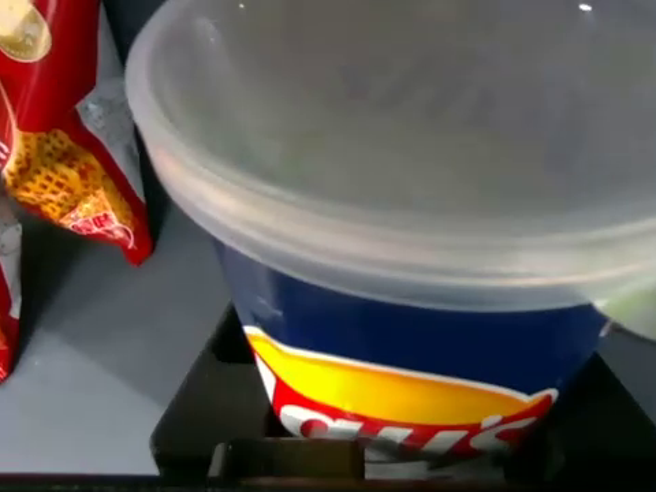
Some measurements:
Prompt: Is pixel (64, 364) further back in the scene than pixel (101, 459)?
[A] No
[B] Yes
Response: [B]

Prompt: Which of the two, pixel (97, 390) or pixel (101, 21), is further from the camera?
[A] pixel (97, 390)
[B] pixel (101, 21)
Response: [A]

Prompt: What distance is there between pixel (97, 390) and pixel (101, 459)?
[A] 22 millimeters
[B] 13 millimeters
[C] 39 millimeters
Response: [C]

